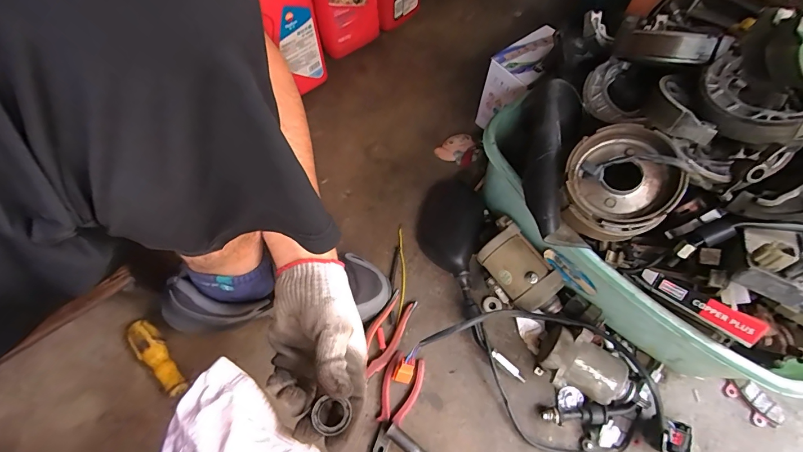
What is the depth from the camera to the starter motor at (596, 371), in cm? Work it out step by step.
Edge pixels: (542, 342), (653, 402)
True size across the view ~ 16.0 cm
Size in pixels = sqrt((653 - 542)**2 + (402 - 342)**2) = 126 px
Focal length ~ 370 px
Depth = focal length * true size / size in pixels = 370 * 16.0 / 126 = 47.0 cm
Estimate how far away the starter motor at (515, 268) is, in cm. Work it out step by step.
Edge pixels: (496, 221), (558, 291)
True size across the view ~ 12.9 cm
Size in pixels = sqrt((558 - 496)**2 + (291 - 221)**2) = 94 px
Depth = focal length * true size / size in pixels = 370 * 12.9 / 94 = 50.8 cm
